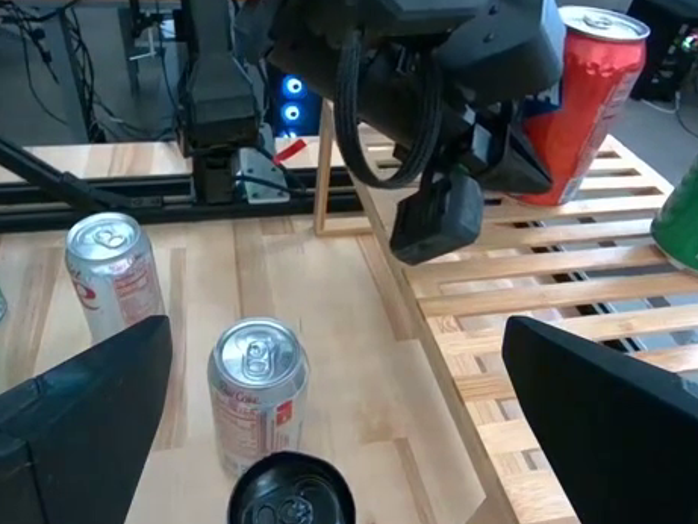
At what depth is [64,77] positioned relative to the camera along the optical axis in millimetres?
1402

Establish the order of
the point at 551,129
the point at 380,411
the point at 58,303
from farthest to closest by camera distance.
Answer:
the point at 58,303 → the point at 380,411 → the point at 551,129

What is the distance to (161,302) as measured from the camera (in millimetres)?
421

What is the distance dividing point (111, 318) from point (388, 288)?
27.6 cm

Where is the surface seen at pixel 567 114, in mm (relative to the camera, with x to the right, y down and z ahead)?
(141, -96, 333)

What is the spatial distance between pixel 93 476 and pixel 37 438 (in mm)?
17

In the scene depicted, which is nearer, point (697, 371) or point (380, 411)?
point (697, 371)

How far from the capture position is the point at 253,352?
0.998ft

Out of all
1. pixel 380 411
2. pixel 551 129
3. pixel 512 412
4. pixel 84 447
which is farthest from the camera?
pixel 380 411

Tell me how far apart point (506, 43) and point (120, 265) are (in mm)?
292

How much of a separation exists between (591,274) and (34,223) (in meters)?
0.548

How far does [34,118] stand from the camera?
88.27 inches

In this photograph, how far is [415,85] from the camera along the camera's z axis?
260 millimetres

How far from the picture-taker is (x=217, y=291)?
49.9cm

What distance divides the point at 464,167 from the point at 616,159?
0.231 m

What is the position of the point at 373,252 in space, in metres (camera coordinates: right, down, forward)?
(0.026, -0.011, 0.571)

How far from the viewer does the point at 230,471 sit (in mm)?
356

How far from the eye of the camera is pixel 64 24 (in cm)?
131.2

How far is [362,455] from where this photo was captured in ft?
1.285

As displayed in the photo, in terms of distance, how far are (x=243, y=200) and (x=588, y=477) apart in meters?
0.534

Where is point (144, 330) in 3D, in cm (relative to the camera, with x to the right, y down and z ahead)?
(-4.0, 1.3, 9.3)

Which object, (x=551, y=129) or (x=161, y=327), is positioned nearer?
(x=161, y=327)

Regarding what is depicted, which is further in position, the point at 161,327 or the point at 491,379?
the point at 491,379
